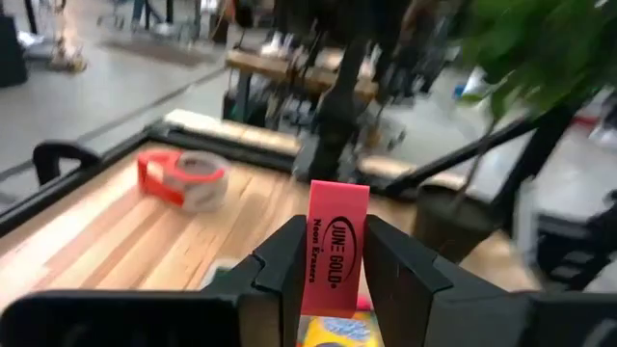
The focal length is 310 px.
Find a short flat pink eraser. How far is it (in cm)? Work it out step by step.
Pixel: (335, 241)
Edges: (326, 315), (340, 183)
Span in pixels = √((340 − 326)² + (315 − 183)²) = 133 px
Real span ≈ 4.3 cm
Distance from the camera = focal length × real span / span in pixels = 310 × 4.3 / 133 = 10.0 cm
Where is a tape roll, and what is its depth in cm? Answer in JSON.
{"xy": [181, 178], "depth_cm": 45.8}
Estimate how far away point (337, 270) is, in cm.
10.0
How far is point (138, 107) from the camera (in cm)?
289.8
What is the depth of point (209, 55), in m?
5.108
